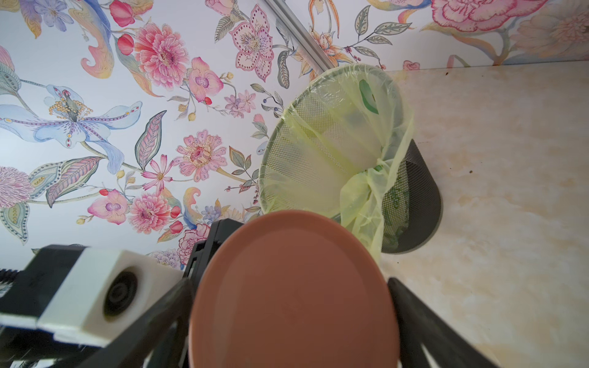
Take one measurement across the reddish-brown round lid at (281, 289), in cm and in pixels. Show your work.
Physical size ~ 7.4 cm
Edges: (198, 289), (387, 289)
Size in the image = 387 - 198 = 189 px
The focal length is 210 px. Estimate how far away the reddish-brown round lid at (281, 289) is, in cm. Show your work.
Distance from the camera = focal length * physical size / size in the image = 210 * 7.4 / 189 = 8.2 cm
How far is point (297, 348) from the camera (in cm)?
7.2
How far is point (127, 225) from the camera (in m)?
0.596
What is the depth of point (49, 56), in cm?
42.6
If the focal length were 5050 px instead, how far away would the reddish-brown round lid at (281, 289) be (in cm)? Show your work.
Distance from the camera = focal length * physical size / size in the image = 5050 * 7.4 / 189 = 197.7 cm
